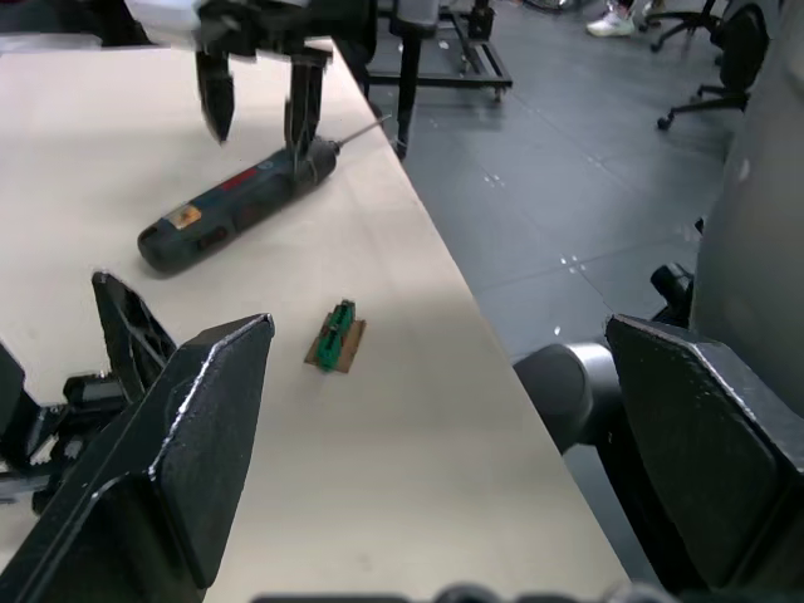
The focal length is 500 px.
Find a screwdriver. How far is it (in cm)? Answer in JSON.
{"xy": [185, 235], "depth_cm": 33.5}
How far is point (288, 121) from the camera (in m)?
0.354
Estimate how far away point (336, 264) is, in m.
0.359
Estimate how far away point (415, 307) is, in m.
0.334
